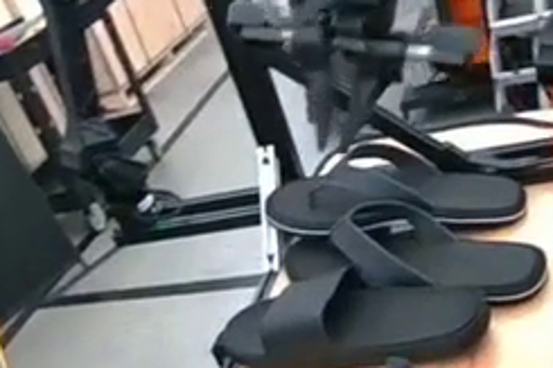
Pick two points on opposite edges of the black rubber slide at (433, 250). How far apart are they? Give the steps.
Real size ≈ 20.8 cm
Endpoints: (330, 239), (545, 263)
Size in pixels = √((545 − 330)² + (263 − 239)²) = 216 px
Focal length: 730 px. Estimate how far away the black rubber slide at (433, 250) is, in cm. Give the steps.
Depth = focal length × real size ÷ size in pixels = 730 × 20.8 ÷ 216 = 70.3 cm
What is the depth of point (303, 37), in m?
0.52
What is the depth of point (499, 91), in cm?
246.8
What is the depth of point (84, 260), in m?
3.01
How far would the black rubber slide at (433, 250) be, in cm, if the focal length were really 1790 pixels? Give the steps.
Depth = focal length × real size ÷ size in pixels = 1790 × 20.8 ÷ 216 = 172.4 cm
